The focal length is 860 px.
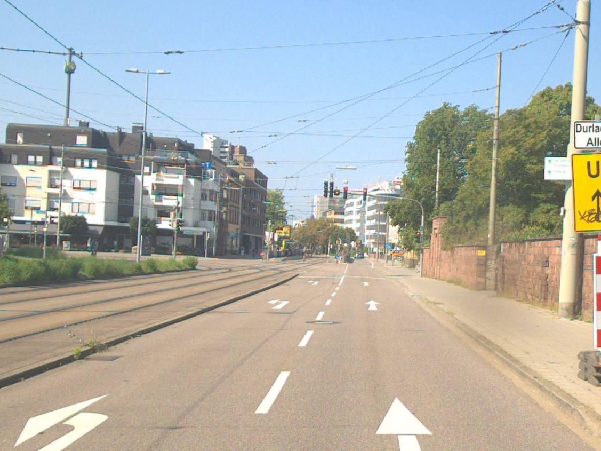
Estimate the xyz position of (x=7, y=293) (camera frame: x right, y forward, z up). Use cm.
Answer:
(-846, 2600, -189)

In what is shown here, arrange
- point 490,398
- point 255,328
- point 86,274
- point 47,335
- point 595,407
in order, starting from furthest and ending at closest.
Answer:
point 86,274 > point 255,328 > point 47,335 > point 490,398 > point 595,407

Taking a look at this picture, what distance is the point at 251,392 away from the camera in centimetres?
943

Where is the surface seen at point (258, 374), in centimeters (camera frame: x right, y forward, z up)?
(-52, 1090, -179)

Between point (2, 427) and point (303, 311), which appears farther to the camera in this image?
point (303, 311)

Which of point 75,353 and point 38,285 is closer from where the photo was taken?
point 75,353

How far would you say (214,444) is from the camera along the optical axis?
6784 mm

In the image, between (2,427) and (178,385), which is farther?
(178,385)

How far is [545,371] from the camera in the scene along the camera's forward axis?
1031 cm

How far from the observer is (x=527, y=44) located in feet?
32.7

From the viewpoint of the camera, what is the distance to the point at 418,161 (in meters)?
74.1

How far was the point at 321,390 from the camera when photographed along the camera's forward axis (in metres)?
9.50

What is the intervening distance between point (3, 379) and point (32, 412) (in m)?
1.79

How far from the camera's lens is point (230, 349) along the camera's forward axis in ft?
45.5

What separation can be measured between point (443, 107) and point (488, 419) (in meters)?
68.6

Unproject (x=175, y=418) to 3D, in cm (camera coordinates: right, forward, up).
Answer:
(-112, 791, -166)

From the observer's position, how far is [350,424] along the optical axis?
25.2 feet

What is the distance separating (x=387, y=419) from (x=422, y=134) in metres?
66.5

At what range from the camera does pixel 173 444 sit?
683cm

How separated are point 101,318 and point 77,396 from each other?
9.96m

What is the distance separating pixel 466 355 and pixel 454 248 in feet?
108

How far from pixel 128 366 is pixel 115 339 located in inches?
119

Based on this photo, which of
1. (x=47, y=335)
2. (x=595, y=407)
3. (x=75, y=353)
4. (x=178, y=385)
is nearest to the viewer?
(x=595, y=407)
